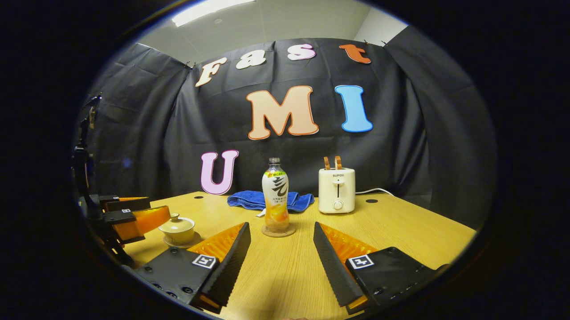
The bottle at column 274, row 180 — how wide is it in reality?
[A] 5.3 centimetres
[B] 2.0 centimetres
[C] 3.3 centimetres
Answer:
A
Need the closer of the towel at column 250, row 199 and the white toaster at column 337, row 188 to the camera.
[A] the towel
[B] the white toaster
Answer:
B
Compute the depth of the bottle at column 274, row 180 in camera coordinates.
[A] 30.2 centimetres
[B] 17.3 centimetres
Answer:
A
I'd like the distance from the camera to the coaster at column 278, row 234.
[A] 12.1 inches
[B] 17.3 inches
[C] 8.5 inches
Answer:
A
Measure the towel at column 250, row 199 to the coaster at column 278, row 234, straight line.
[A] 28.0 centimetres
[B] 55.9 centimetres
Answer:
A
